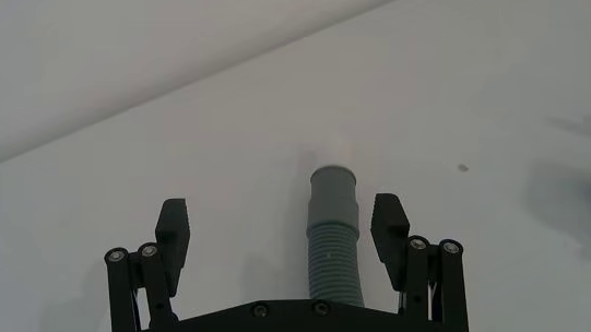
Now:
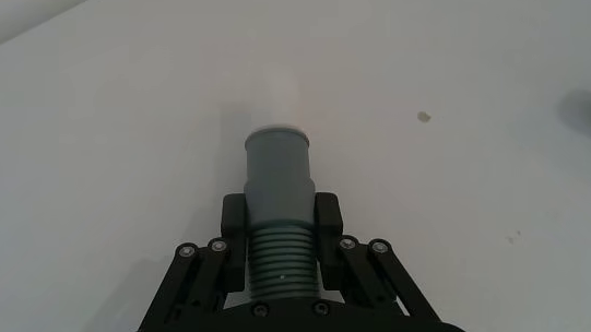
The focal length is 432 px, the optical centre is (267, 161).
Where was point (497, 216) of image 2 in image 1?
[516, 252]
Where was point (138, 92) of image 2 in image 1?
[257, 140]
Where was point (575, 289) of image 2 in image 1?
[578, 314]
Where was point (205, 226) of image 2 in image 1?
[295, 229]
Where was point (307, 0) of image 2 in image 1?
[379, 88]
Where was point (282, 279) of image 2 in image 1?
[346, 251]
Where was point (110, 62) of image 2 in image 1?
[240, 120]
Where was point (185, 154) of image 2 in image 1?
[285, 182]
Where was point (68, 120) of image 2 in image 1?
[211, 153]
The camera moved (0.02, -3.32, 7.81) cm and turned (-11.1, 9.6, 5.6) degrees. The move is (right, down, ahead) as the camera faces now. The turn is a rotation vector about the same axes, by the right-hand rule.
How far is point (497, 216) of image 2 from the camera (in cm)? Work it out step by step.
Match in image 1: (516, 252)
Lens distortion: small
Corrected for the turn = (516, 252) rotated by (11.1, -9.6, -5.6) degrees = (427, 144)
Parallax in y = 144 - 216 = -72 px
Pixels from centre = 144 - 161 = -17 px
Depth = (focal length · move down - pixels from centre · move ahead) / parallax = (432 · (-3.32) - (-17) · 7.81) / (-72) = (-1434.24 - (-132.77)) / (-72) = -1301.47 / (-72) = 18.1 cm
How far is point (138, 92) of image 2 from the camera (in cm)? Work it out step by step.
Match in image 1: (257, 140)
Lens distortion: small
Corrected for the turn = (257, 140) rotated by (11.1, -9.6, -5.6) degrees = (176, 58)
Parallax in x = 176 - 138 = 38 px
Pixels from centre = 176 - 267 = -91 px
Depth = (focal length · move right - pixels from centre · move ahead) / parallax = (432 · 0.02 - (-91) · 7.81) / 38 = (8.64 - (-710.71)) / 38 = 719.35 / 38 = 18.9 cm
